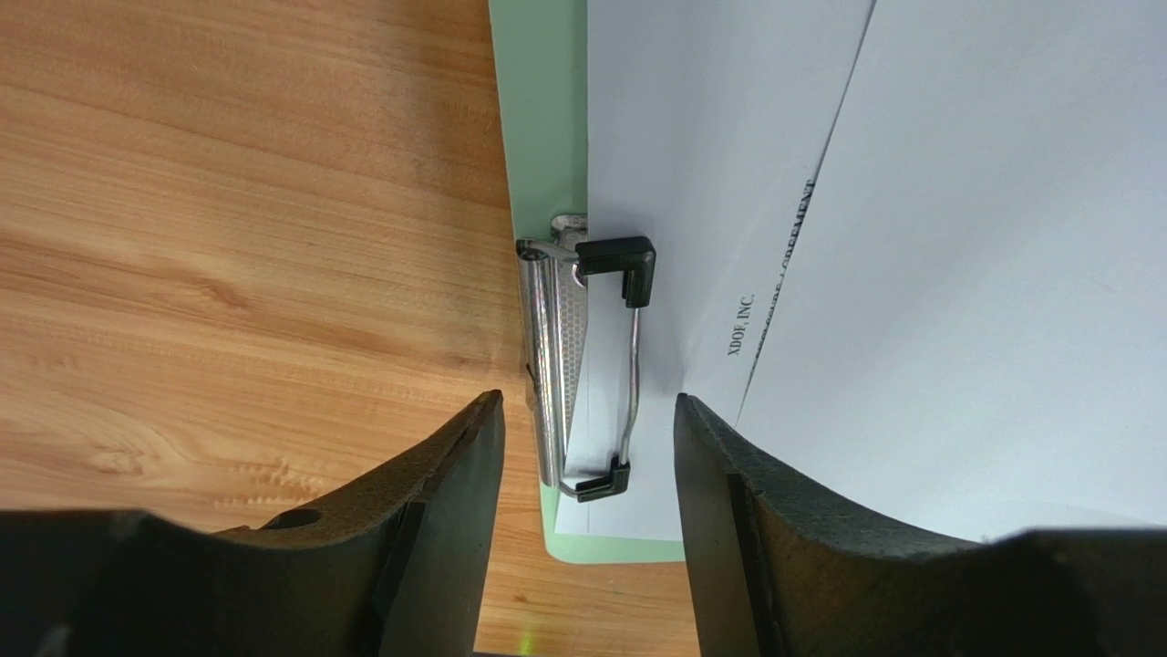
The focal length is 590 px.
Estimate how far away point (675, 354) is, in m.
0.152
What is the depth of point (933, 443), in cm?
17.9
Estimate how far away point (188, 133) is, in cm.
10.9
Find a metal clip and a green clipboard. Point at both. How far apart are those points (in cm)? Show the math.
Metal clip: at (557, 263), depth ≈ 12.5 cm
Green clipboard: at (557, 188), depth ≈ 11.7 cm
Gap across the image ≈ 1.4 cm
Depth gap = 12.5 − 11.7 = 0.8 cm
Total distance = √(gap across the image² + depth gap²) = √(1.4² + 0.8²) = 1.6 cm
